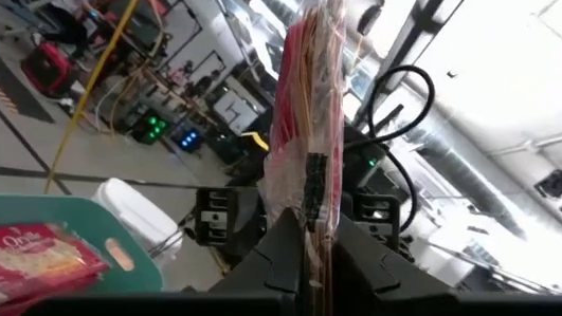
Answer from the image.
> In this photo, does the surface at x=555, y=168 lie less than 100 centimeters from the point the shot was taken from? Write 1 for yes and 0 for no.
0
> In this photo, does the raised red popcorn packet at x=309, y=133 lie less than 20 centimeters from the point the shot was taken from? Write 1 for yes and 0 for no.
1
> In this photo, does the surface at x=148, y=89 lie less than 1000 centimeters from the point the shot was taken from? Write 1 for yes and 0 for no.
1
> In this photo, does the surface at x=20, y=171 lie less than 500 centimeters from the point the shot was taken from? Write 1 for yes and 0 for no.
1
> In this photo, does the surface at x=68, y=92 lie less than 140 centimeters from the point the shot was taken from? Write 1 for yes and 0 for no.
0
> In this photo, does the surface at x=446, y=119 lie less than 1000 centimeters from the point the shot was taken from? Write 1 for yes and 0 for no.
1
